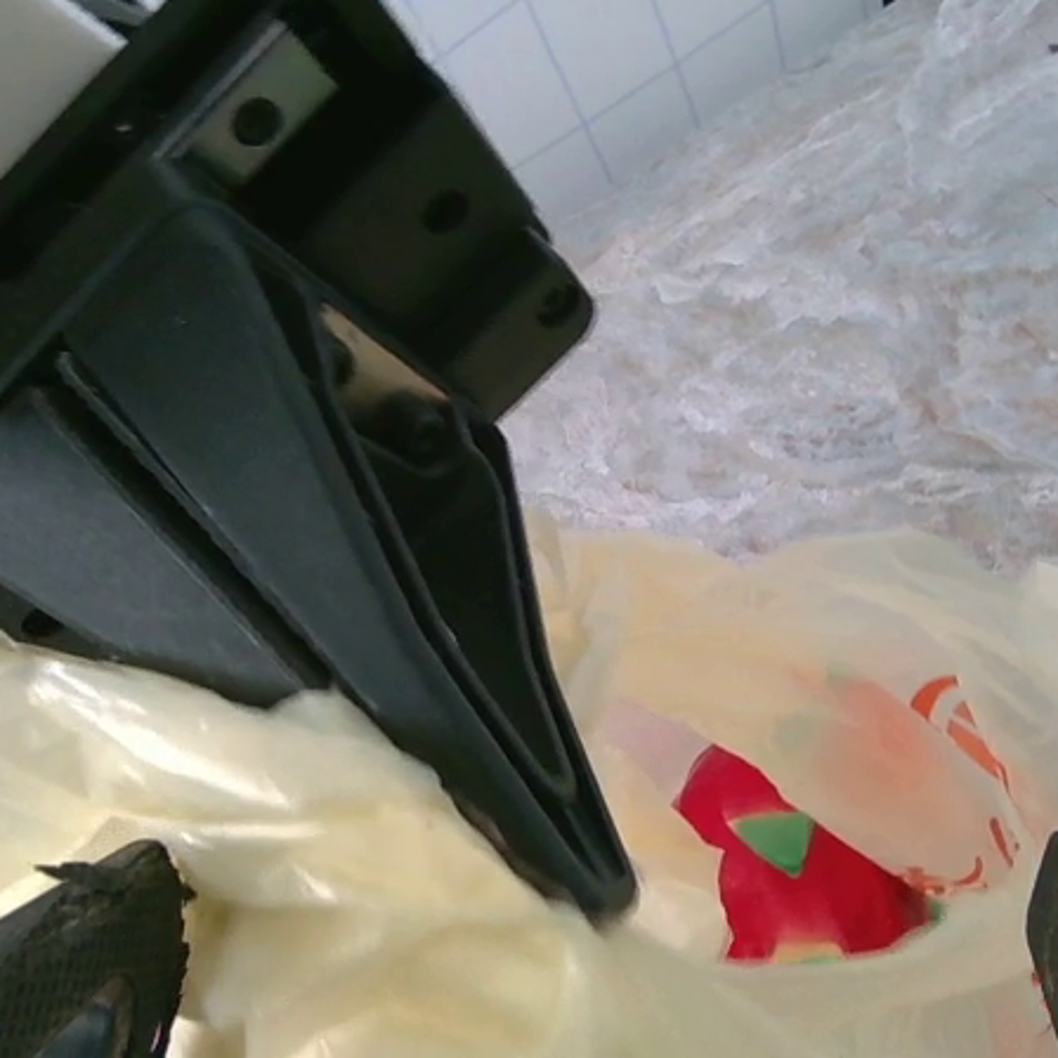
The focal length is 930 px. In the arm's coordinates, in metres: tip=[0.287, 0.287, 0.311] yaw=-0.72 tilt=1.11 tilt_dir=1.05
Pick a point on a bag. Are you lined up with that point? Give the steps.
Bag: at (501, 1014)
Going straight down, the gripper lands at: (607, 886)
Offset right in the picture ≈ -0.007 m
Offset up in the picture ≈ -0.013 m
Picture right, in the arm's axes = (cos(yaw), sin(yaw)) = (cos(-0.72), sin(-0.72)) = (0.752, -0.659)
Picture up, in the arm's axes = (-sin(yaw), cos(yaw)) = (0.659, 0.752)
Move = offset right × picture right + offset up × picture up = -0.007 × (0.752, -0.659) + (-0.013) × (0.659, 0.752) = (-0.014, -0.005) m
New position = tip + move = (0.287, 0.287) + (-0.014, -0.005) = (0.273, 0.282) m
Length of the move = √((-0.014)² + (-0.005)²) = 0.015 m
Lined up (within 0.02 m)? 0.015 < 0.02, so yes
